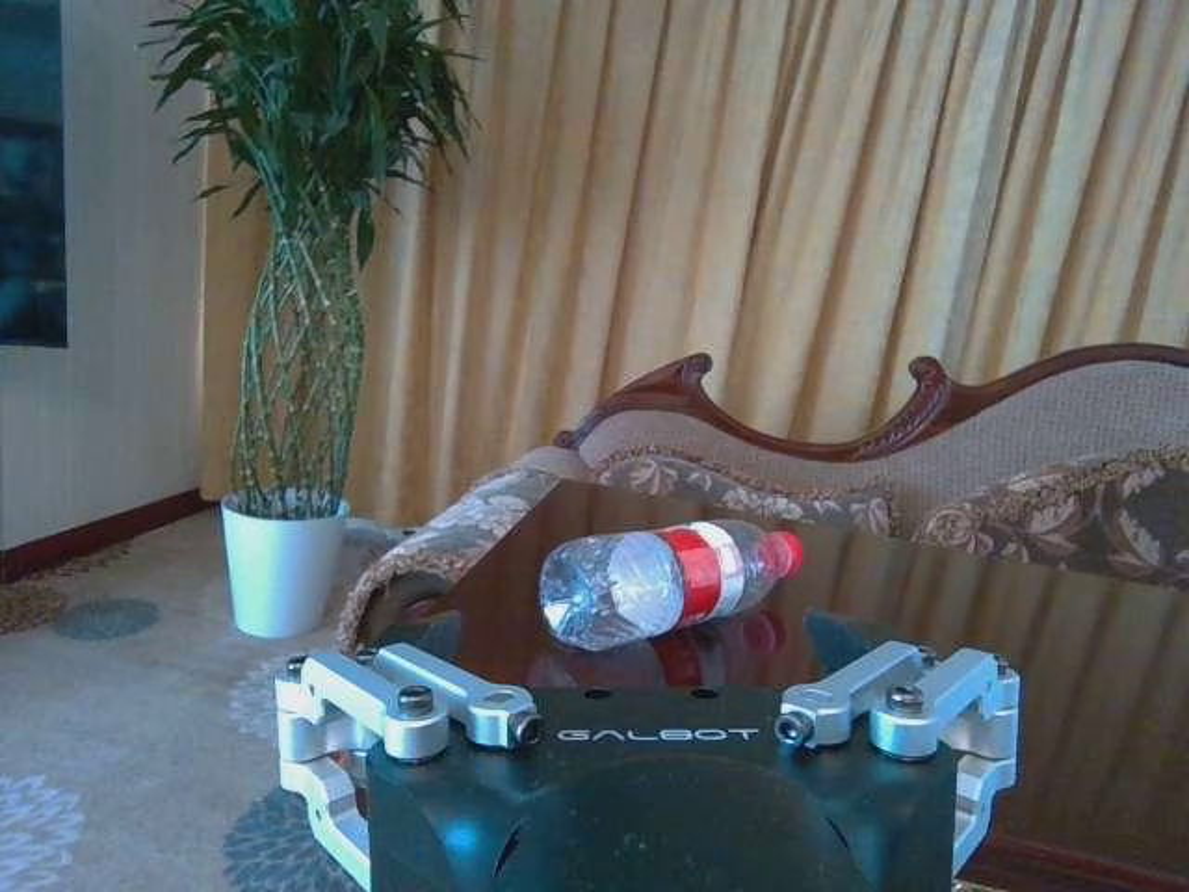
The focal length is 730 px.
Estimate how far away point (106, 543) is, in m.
2.329
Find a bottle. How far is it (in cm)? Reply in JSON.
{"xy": [660, 578], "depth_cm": 41.8}
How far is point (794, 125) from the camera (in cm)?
222.4
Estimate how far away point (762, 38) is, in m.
2.170
